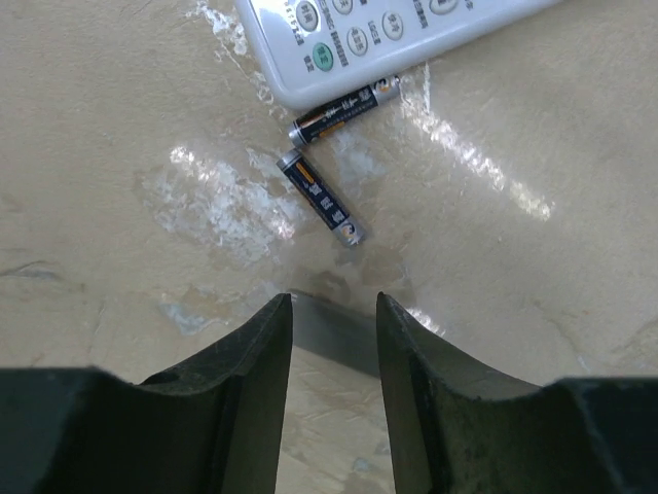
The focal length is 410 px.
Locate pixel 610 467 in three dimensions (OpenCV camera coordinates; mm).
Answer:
(20, 16, 29)

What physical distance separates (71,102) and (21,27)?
0.030 m

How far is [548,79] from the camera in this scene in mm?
143

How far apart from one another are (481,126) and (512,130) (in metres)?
0.011

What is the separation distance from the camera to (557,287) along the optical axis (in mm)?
164

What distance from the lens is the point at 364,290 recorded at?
17.0 centimetres

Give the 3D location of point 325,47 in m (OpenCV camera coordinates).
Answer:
(-0.004, -0.063, 0.123)

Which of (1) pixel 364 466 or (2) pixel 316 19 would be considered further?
(1) pixel 364 466

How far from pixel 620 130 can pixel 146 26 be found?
0.177m

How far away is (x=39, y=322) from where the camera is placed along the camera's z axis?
0.606 ft

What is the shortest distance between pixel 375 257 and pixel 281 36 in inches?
3.42

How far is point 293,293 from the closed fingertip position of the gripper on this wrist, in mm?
29

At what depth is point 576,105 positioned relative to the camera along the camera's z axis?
0.474 feet

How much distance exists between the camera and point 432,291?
0.552 feet

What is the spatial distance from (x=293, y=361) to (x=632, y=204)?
15.2cm

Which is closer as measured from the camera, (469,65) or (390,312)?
(390,312)

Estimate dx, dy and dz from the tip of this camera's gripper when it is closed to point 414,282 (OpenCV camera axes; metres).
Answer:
(0.034, -0.006, 0.018)

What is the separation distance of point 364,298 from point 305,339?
0.105 feet

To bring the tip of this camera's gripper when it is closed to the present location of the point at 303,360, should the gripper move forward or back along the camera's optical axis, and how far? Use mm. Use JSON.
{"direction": "forward", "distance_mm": 32}

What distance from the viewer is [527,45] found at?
0.459ft

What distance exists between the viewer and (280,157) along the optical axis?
15.6cm

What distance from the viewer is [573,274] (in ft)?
0.533

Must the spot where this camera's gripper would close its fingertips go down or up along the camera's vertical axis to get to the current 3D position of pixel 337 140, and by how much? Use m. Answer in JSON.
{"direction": "up", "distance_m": 0.061}

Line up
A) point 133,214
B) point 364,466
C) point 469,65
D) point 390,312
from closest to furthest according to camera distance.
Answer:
point 390,312
point 469,65
point 133,214
point 364,466

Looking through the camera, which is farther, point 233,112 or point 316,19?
point 233,112

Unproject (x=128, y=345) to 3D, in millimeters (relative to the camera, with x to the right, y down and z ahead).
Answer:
(-97, 42, 185)

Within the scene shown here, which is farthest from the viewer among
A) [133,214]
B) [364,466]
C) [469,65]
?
[364,466]
